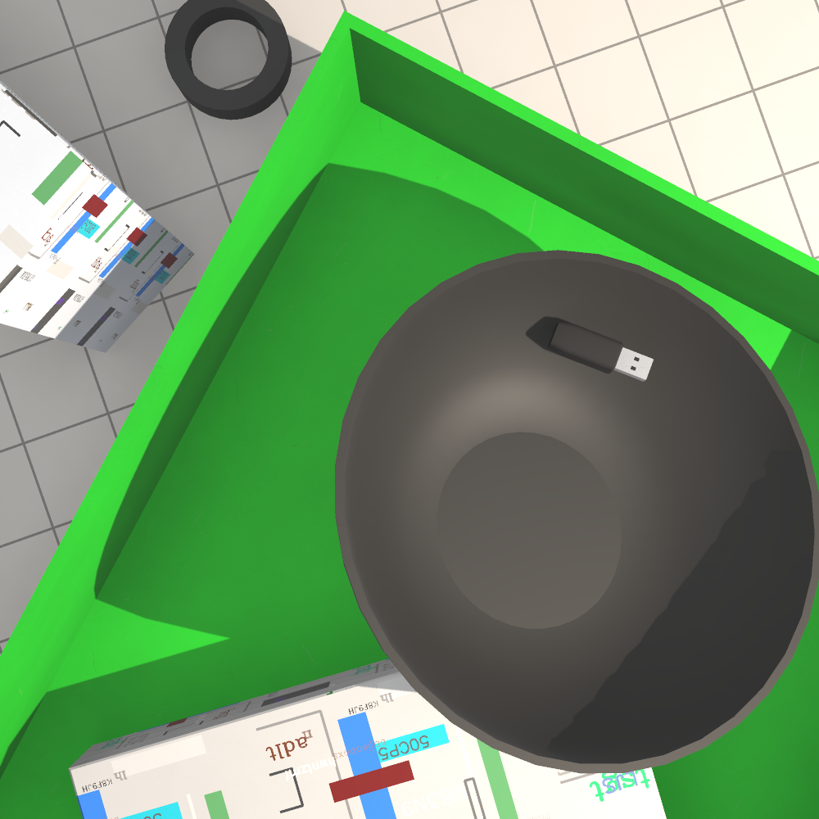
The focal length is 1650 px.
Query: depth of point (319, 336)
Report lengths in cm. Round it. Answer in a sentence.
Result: Point (319, 336) lies at roughly 65cm from the camera.
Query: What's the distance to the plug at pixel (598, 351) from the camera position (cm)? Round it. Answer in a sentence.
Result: Looking through the camera, the plug at pixel (598, 351) is about 58cm away.
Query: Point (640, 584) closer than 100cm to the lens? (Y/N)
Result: Y.
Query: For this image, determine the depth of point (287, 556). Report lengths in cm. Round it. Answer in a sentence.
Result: The distance between the lens and point (287, 556) is 64cm.
